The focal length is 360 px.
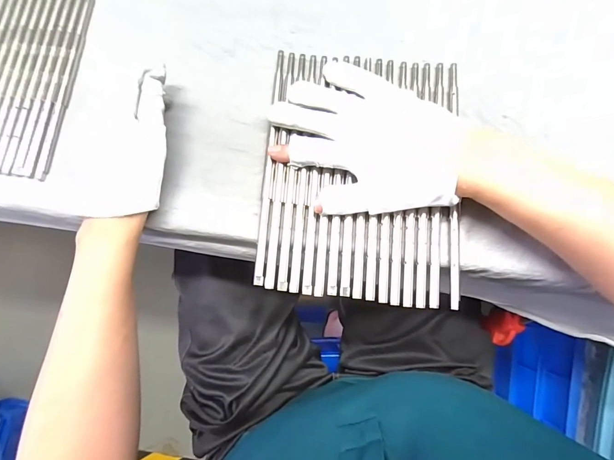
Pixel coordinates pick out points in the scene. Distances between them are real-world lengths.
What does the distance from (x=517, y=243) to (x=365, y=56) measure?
208 mm

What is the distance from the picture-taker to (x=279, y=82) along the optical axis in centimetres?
32.7

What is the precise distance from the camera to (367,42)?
0.334 m

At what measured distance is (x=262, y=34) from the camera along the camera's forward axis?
13.41 inches

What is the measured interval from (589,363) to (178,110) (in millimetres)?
810

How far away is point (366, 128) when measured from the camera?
0.969 feet

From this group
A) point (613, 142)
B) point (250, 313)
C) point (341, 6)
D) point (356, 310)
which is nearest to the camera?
point (613, 142)

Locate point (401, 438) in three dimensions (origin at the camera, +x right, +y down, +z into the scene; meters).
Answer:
(0.054, 0.120, 0.208)

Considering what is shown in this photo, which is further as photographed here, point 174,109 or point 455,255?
point 174,109

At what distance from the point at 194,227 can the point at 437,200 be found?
0.201m

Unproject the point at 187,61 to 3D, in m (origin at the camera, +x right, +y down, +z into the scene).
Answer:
(-0.113, -0.158, 0.335)

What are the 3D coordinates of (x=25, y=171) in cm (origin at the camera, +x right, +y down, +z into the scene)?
(-25.8, -5.3, 32.5)

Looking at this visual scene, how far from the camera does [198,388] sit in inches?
16.46

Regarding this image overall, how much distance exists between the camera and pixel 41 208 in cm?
32.1

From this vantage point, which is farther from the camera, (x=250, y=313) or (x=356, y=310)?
(x=356, y=310)

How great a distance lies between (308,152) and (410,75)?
0.121m

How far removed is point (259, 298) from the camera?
0.442 meters

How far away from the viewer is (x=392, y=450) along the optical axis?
0.205 meters

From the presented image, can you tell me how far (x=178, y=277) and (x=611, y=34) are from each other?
1.664 ft

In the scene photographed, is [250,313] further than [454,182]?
Yes

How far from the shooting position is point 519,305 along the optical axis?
0.383 metres

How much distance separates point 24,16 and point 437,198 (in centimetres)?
42.0

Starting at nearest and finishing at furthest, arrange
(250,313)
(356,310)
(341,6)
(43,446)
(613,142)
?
1. (43,446)
2. (613,142)
3. (341,6)
4. (250,313)
5. (356,310)
